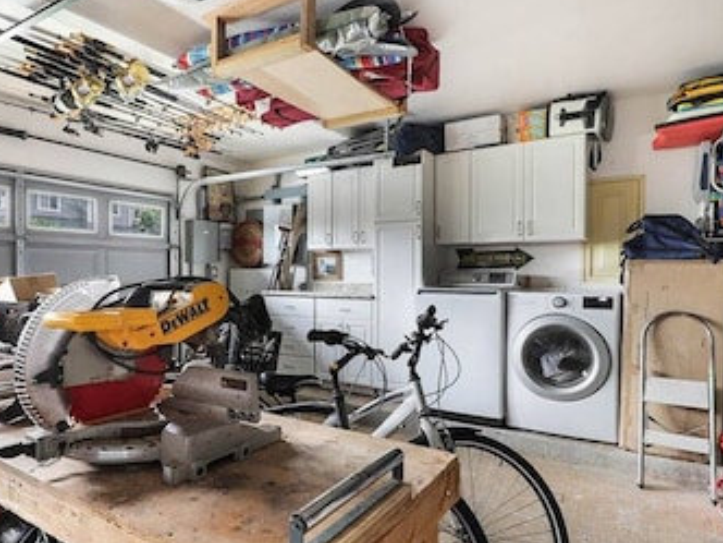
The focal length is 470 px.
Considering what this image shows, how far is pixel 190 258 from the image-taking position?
521 centimetres

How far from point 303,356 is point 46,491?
4.04m

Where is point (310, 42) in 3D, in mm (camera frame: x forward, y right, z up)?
(2097, -245, 981)

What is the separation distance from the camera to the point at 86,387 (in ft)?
3.53

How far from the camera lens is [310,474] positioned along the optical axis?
98 cm

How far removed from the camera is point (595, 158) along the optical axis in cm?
411

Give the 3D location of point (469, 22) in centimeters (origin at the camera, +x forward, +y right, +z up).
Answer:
(277, 56, 135)

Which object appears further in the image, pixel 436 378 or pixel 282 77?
pixel 436 378

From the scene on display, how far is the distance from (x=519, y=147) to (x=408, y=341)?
2.70 m

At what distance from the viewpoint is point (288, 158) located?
5714 millimetres

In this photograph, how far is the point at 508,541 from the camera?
6.65 feet

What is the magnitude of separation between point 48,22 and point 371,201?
2843mm

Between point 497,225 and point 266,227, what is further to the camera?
point 266,227

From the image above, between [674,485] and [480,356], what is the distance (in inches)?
55.1

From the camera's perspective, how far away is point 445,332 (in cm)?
394

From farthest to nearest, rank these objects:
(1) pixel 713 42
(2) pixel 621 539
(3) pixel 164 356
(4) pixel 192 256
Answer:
(4) pixel 192 256
(1) pixel 713 42
(2) pixel 621 539
(3) pixel 164 356

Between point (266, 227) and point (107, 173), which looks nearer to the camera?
point (107, 173)

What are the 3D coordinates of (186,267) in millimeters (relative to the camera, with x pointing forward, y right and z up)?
(5179, -2034, 29)

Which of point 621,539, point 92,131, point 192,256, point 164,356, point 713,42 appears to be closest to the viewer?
point 164,356

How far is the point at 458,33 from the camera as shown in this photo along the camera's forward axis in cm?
288

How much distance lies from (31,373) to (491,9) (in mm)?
2691

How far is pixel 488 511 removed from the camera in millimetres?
2086

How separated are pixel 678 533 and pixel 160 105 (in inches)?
162
